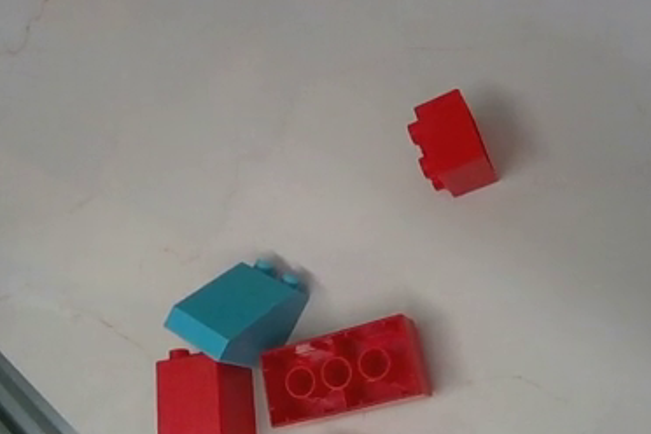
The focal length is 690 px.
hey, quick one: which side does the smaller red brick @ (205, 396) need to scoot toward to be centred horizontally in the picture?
Right.
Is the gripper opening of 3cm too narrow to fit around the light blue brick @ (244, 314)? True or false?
True.
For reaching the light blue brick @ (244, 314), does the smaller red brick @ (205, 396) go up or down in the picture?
Up.
